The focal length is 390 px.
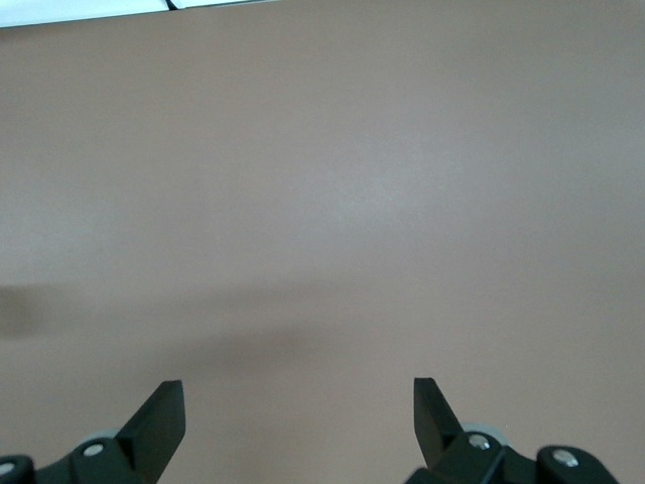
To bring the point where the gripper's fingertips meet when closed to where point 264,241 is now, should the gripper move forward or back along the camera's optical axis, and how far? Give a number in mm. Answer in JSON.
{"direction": "forward", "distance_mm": 439}

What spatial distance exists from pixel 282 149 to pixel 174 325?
1.048 ft

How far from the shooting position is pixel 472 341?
1.999 feet

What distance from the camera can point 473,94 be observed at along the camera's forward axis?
59.8 centimetres

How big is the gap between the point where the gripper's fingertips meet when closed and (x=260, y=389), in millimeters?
485

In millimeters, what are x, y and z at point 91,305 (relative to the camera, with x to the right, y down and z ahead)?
(-364, 96, 604)

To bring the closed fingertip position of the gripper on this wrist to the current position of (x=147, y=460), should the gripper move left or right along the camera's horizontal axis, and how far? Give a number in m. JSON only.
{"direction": "left", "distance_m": 0.044}

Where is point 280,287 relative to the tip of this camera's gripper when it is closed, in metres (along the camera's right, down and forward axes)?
(-0.057, 0.009, 0.441)

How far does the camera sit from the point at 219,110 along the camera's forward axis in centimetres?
59.7

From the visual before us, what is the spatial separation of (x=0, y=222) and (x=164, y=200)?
258 mm

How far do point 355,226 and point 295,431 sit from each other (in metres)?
0.34

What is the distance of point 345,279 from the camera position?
1.986 feet

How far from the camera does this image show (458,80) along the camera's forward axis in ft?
1.96

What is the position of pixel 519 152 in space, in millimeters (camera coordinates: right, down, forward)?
(302, -141, 601)

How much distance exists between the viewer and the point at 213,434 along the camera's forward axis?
61.1 cm

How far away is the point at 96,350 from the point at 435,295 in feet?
1.76

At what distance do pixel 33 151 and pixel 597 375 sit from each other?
0.95m

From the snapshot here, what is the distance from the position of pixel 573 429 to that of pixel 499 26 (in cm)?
64.3

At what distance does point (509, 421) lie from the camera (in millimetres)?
614

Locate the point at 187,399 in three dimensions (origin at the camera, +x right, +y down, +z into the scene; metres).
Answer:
(-0.215, 0.245, 0.609)

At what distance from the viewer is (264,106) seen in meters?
0.60

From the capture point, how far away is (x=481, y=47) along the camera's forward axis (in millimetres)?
597
